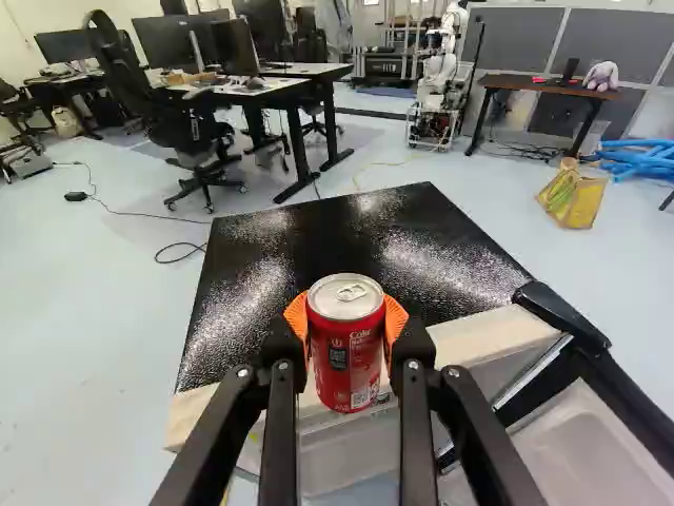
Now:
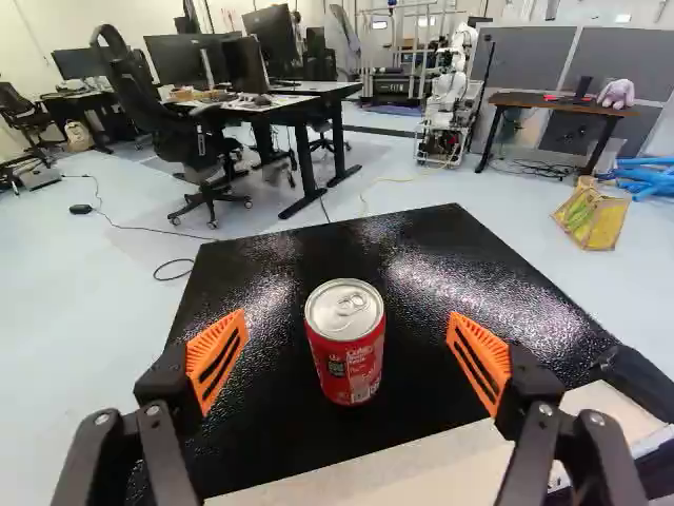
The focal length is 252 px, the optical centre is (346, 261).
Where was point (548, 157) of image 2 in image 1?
[535, 139]
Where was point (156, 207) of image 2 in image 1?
[151, 192]
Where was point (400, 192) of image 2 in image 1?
[392, 175]
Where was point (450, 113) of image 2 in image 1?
[441, 95]
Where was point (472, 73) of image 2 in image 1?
[462, 54]
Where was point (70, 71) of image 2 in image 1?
[53, 54]
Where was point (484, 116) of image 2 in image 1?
[475, 98]
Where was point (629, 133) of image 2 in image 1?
[613, 115]
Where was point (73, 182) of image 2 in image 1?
[65, 170]
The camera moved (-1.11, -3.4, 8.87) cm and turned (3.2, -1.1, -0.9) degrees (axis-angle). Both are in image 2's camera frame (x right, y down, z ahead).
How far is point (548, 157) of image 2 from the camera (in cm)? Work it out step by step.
Match in image 1: (535, 139)
Lens distortion: small
Corrected for the turn = (535, 139) rotated by (-3.2, 1.1, 0.9) degrees = (540, 157)
Parallax in x = 540 - 548 = -8 px, too small to triangulate
Depth by eye ≈ 268.5 cm
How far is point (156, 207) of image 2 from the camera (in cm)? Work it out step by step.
Match in image 1: (151, 192)
Lens distortion: small
Corrected for the turn = (151, 192) rotated by (-3.2, 1.1, 0.9) degrees = (162, 205)
Parallax in x = 162 - 156 = 6 px, too small to triangulate
Depth by eye ≈ 226.8 cm
